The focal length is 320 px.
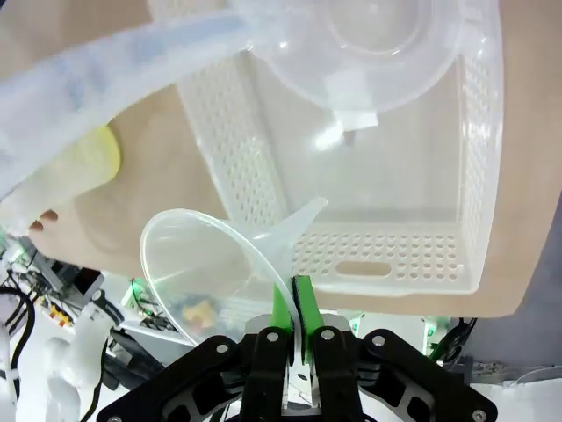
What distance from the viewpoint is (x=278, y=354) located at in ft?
0.310

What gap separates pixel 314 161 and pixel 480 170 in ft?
0.507

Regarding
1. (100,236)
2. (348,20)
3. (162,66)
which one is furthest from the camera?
(100,236)

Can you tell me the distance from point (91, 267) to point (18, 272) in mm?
1349

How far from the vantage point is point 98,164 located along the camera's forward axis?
1.153 ft

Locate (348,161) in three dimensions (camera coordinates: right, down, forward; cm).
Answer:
(6.2, -5.1, 29.1)

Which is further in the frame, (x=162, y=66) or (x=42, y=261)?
(x=42, y=261)

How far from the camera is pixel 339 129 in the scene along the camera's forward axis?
0.275 metres

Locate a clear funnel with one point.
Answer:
[215, 258]

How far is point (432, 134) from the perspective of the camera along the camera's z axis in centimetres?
24.6

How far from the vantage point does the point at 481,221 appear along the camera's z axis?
0.202m

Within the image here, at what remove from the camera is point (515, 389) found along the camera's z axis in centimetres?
157.3

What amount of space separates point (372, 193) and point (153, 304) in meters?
0.822

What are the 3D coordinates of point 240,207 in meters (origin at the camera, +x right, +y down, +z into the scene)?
(-0.038, -0.006, 0.279)

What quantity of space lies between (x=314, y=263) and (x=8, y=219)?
0.349 metres

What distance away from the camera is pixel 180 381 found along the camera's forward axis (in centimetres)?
8.7

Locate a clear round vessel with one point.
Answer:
(378, 45)

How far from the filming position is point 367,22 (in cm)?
20.9

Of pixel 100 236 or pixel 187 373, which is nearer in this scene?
pixel 187 373
